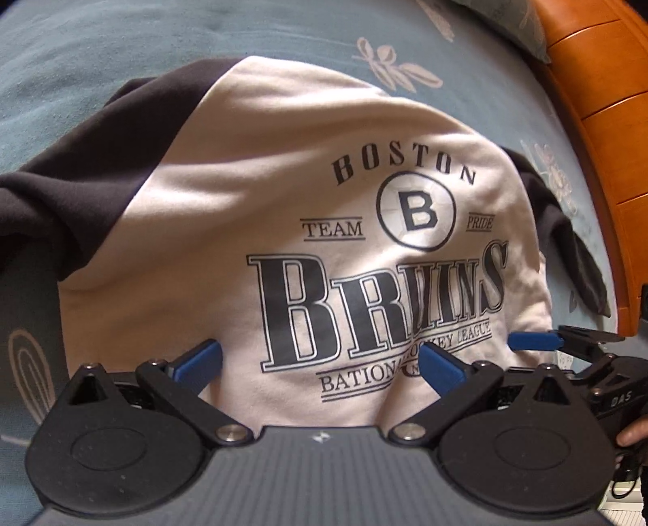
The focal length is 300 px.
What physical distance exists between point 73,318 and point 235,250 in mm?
89

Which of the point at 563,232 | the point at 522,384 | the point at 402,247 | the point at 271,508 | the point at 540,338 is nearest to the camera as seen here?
the point at 271,508

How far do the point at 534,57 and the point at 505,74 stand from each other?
1.206 ft

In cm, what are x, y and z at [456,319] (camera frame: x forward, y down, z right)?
(20.7, 3.6, 10.2)

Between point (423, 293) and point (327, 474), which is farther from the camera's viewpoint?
point (423, 293)

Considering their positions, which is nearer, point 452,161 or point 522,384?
point 522,384

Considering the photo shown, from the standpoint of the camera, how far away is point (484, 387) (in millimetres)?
75

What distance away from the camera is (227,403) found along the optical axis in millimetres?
132

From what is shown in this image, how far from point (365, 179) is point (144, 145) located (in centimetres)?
13.6

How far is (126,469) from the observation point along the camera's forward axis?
1.65 inches

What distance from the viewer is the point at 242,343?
0.467 ft

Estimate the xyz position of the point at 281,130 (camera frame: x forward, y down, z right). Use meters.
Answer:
(0.150, -0.076, -0.021)

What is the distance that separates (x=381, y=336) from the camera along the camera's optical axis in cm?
16.7

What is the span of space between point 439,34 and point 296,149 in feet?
1.370

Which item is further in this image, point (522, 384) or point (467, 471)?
point (522, 384)

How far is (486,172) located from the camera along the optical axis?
213 mm

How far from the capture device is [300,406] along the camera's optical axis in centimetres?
14.7

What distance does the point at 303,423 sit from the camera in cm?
14.6

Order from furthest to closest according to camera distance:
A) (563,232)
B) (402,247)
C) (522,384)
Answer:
(563,232) → (402,247) → (522,384)

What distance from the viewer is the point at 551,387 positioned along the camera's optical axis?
0.221 ft

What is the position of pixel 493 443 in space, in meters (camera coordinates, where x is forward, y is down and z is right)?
(0.051, 0.039, 0.039)

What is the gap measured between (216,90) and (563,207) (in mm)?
568

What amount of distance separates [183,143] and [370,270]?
126 millimetres
